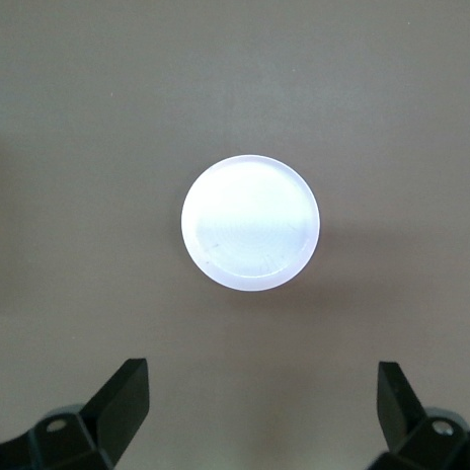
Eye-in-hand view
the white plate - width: 0.184 meters
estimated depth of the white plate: 0.530 meters
